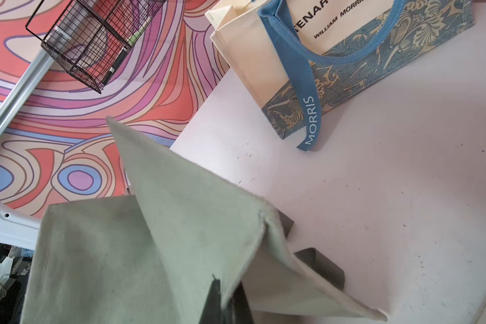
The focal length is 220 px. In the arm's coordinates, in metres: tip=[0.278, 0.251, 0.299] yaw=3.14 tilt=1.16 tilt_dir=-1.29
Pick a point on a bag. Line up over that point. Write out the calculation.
Bag: pixel (300, 12)
Going straight down, the gripper lands at: (349, 321)
Gap right in the image ≈ 0.061 m (as if seen from straight overhead; perspective puts the point's pixel left of the landing spot)
Gap up in the image ≈ 0.338 m
Image right, in the arm's axes = (cos(yaw), sin(yaw)) = (cos(3.14), sin(3.14)) = (-1.000, 0.002)
Image up, in the arm's axes = (-sin(yaw), cos(yaw)) = (-0.002, -1.000)
Move = gap right · image right + gap up · image up = 0.061 · (-1.000, 0.002) + 0.338 · (-0.002, -1.000) = (-0.062, -0.338) m
New position = tip + move = (0.278, 0.251) + (-0.062, -0.338) = (0.216, -0.087) m
Length of the move = √((-0.062)² + (-0.338)²) = 0.344 m
Lined up to begin with (within 0.02 m)? 0.344 ≥ 0.02, so no
